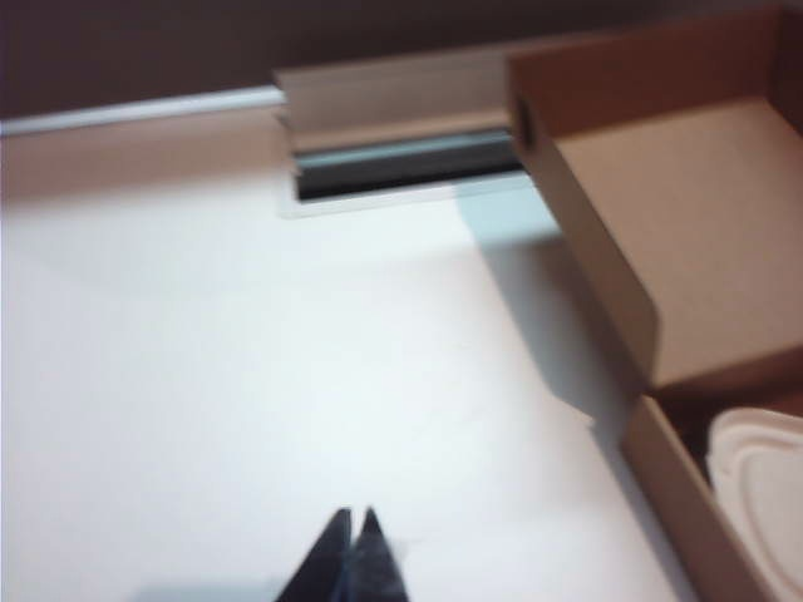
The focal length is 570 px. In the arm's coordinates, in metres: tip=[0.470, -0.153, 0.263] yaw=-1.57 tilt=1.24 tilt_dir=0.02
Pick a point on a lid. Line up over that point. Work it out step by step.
Lid: at (659, 141)
Going straight down, the gripper lands: below the image
Error right in the image: about 0.166 m
Error up in the image: about 0.309 m
Image right, in the arm's axes = (cos(yaw), sin(yaw)) = (cos(-1.57), sin(-1.57)) = (0.001, -1.000)
Image up, in the arm's axes = (-sin(yaw), cos(yaw)) = (1.000, 0.001)
Move = error right * image right + error up * image up = 0.166 * (0.001, -1.000) + 0.309 * (1.000, 0.001) = (0.309, -0.166) m
Goal = tip + move = (0.470, -0.153) + (0.309, -0.166) = (0.779, -0.319) m
Distance to move = sqrt(0.309^2 + (-0.166)^2) = 0.351 m
Lined up before moving (within 0.02 m)? 0.351 >= 0.02, so no
